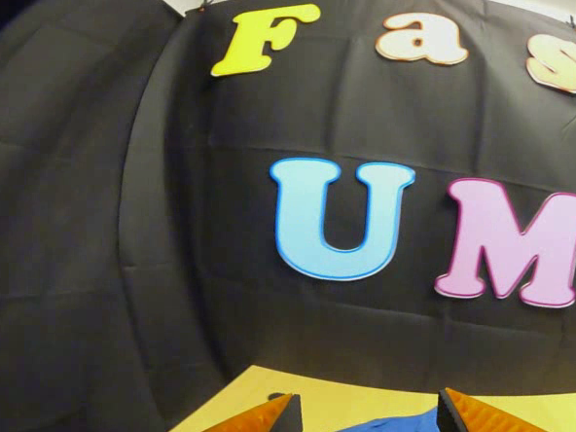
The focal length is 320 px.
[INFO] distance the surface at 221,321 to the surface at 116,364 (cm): 38.3
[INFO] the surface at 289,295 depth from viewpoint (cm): 75.0
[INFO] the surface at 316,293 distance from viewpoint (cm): 72.6
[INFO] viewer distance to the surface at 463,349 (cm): 58.6
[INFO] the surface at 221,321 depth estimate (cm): 82.9
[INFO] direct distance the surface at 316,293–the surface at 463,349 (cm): 39.8
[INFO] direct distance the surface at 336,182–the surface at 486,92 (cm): 45.0
